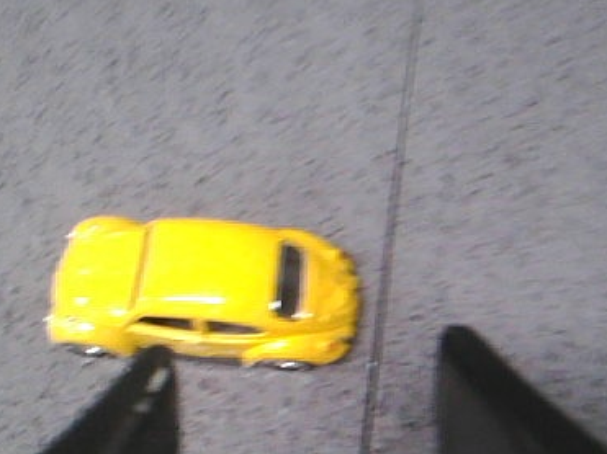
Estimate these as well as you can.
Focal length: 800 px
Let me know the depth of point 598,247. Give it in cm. 29.4 cm
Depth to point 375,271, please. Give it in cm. 29.7 cm
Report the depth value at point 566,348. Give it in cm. 28.0 cm
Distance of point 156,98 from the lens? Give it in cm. 33.4 cm
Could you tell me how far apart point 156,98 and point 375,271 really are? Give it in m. 0.118 m
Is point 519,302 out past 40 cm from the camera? No
